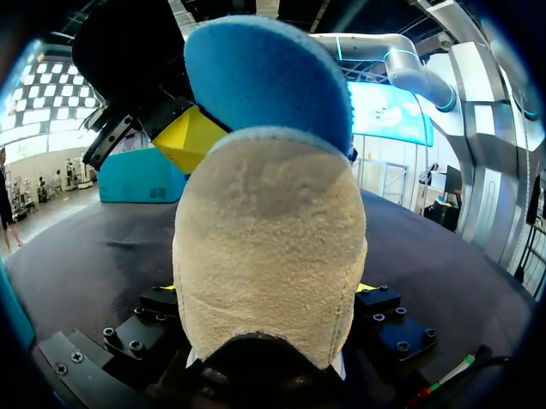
From where the picture was taken, point (257, 169) is about 46 millimetres away.
In camera coordinates, point (342, 195) has a depth of 48 millimetres.
Point (336, 222) and point (137, 252) are 239 millimetres apart.
Point (336, 222) is at a depth of 47 millimetres.
In camera coordinates, point (398, 92) has a depth of 1323 millimetres.
Point (257, 169) and point (398, 92) sit about 2229 millimetres from each other.
The distance from point (360, 134) to point (342, 195) is 2059 millimetres.
Between point (137, 252) and point (360, 134), the one more in the foreground is point (137, 252).
